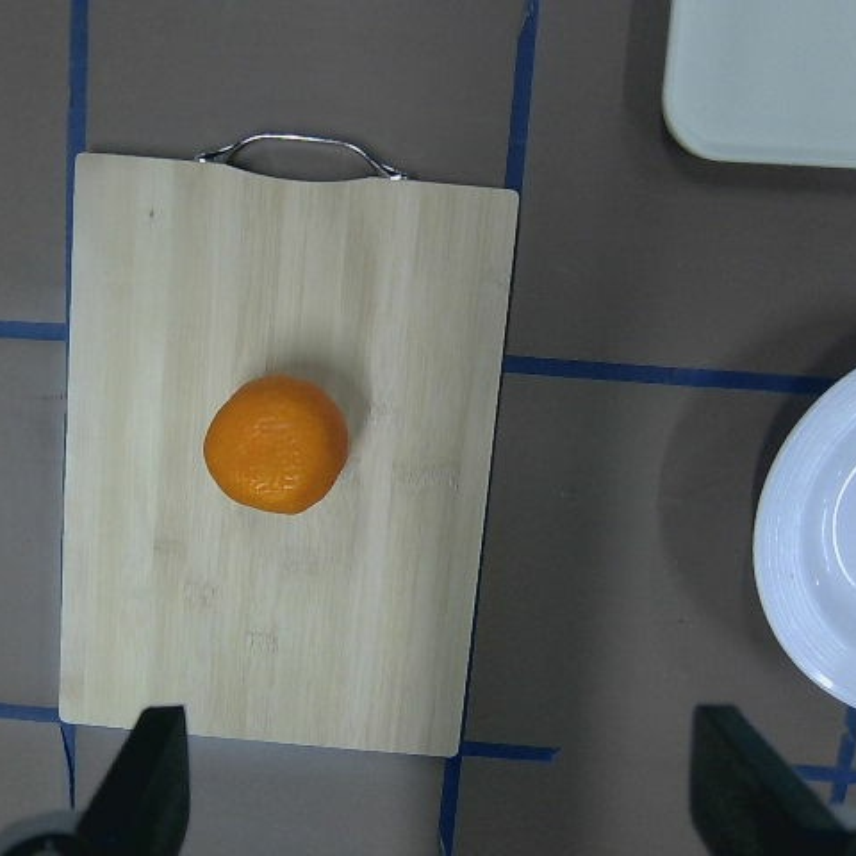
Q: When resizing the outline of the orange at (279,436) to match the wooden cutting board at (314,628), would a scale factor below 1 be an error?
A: Yes
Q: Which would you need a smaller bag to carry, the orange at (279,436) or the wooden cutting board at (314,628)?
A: The orange
